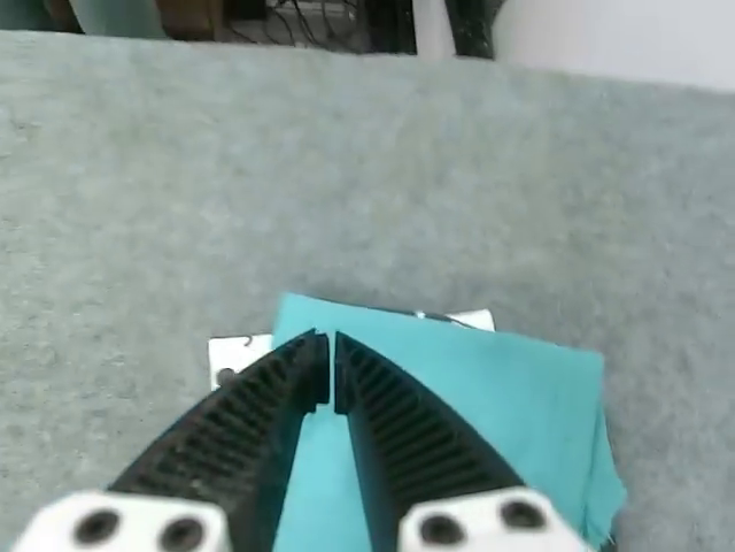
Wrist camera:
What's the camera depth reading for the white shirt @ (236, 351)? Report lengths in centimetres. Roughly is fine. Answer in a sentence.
In camera coordinates, the white shirt @ (236, 351) has a depth of 29 cm.
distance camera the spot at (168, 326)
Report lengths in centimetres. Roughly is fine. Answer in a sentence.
The camera sees the spot at (168, 326) at a depth of 30 cm.
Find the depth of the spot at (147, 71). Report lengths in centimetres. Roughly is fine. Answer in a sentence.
The distance between the lens and the spot at (147, 71) is 34 cm.
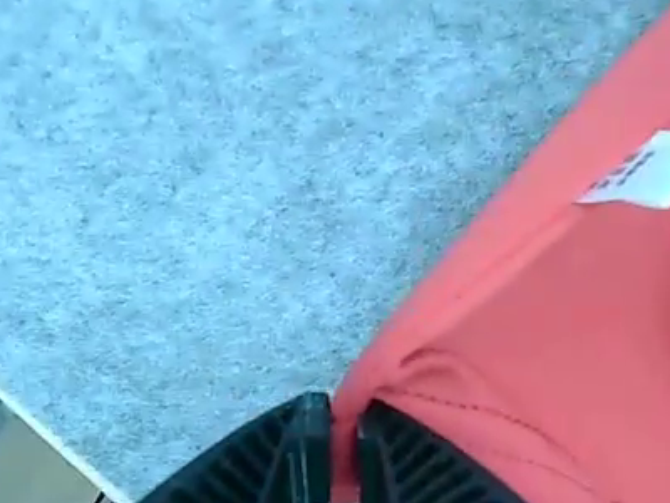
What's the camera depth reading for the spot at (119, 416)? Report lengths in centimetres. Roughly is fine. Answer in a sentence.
In camera coordinates, the spot at (119, 416) has a depth of 21 cm.
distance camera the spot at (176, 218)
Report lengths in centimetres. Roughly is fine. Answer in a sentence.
The camera sees the spot at (176, 218) at a depth of 19 cm.
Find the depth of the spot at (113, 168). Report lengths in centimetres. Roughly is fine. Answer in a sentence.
The distance between the lens and the spot at (113, 168) is 18 cm.
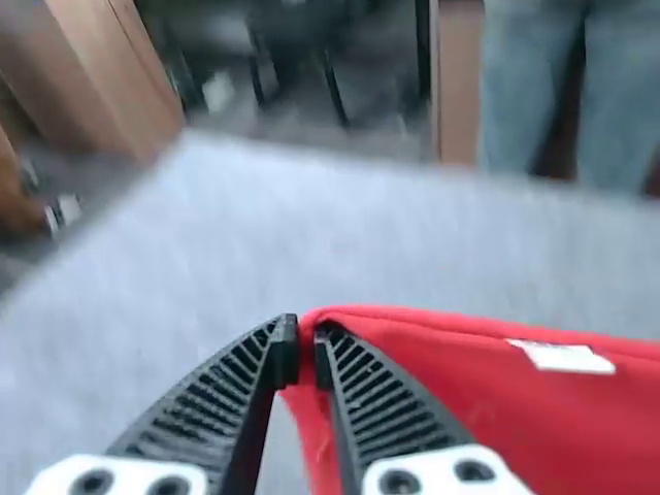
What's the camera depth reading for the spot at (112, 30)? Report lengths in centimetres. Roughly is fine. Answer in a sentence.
In camera coordinates, the spot at (112, 30) has a depth of 162 cm.
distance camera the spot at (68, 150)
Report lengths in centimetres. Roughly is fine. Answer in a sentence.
The camera sees the spot at (68, 150) at a depth of 194 cm.
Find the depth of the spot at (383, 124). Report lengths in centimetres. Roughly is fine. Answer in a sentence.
The distance between the lens and the spot at (383, 124) is 159 cm.
